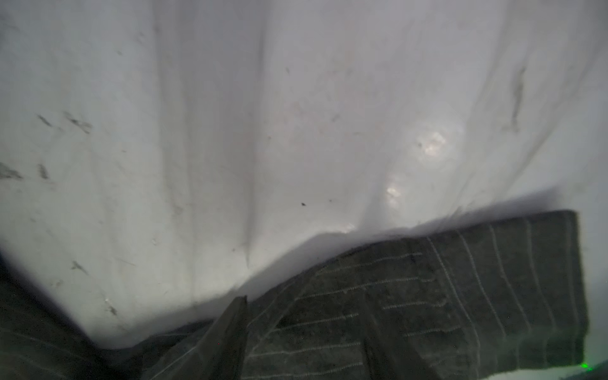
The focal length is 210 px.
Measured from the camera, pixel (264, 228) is 11.0 centimetres away.
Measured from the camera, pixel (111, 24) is 8.6 centimetres away.
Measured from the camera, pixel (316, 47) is 7.7 centimetres away.
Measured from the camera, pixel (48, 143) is 11.2 centimetres away.
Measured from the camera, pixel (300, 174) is 9.6 centimetres away.
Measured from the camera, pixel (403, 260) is 10.0 centimetres away.
